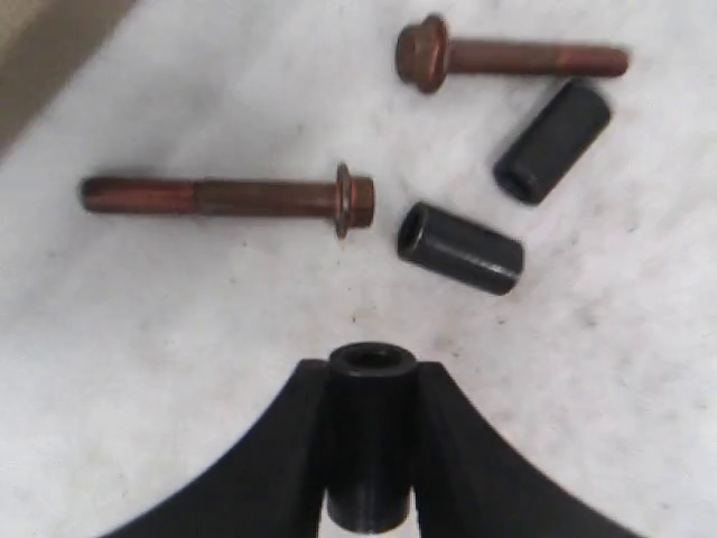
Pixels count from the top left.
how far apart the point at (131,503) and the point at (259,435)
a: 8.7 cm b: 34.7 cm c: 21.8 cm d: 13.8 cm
a
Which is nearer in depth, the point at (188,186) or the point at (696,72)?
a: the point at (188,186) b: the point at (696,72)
a
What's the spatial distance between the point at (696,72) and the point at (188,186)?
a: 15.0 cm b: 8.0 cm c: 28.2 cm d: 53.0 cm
a
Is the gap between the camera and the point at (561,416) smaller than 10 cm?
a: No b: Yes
a
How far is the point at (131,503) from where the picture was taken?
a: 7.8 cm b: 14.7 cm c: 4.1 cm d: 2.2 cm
b
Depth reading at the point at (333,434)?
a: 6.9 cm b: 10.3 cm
b
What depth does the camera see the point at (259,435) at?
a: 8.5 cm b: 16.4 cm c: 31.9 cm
a
